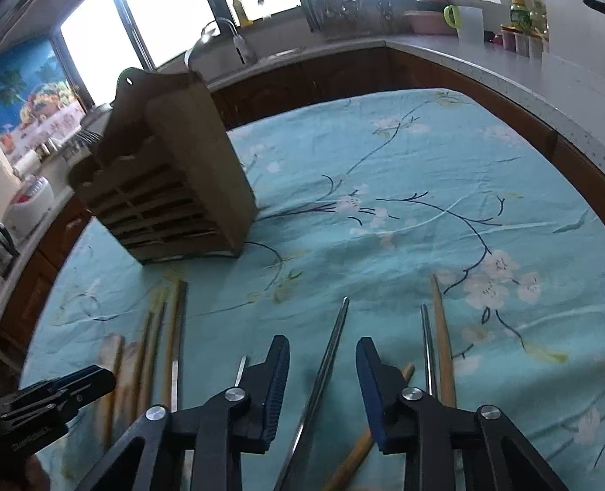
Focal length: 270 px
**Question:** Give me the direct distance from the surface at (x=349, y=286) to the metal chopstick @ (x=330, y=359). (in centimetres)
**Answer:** 5

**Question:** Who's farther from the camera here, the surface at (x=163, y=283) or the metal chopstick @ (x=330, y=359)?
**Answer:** surface at (x=163, y=283)

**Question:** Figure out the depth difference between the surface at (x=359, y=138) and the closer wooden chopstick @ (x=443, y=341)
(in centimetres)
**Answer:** 17

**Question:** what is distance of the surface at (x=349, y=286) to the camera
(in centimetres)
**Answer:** 16

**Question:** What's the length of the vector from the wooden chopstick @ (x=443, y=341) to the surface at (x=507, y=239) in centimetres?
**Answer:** 9

